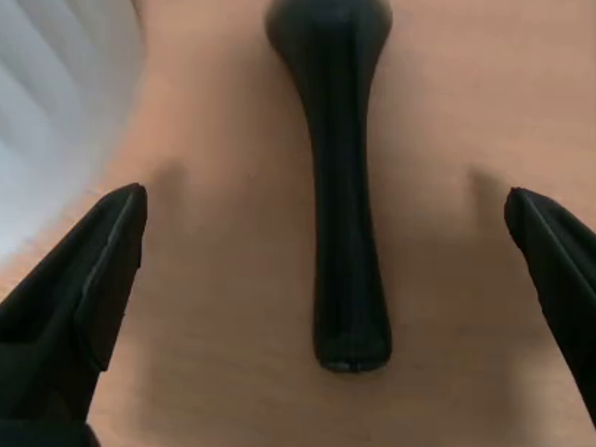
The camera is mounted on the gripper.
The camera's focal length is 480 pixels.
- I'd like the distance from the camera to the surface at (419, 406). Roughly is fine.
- 15cm
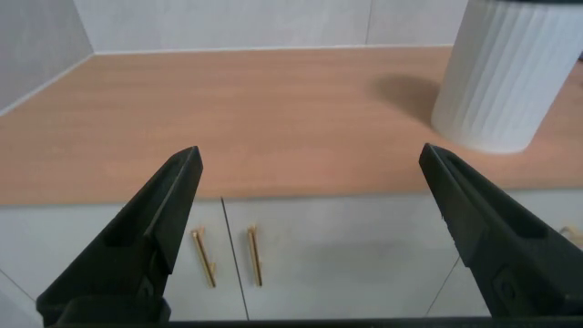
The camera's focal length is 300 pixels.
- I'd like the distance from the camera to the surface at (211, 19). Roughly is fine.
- 80cm
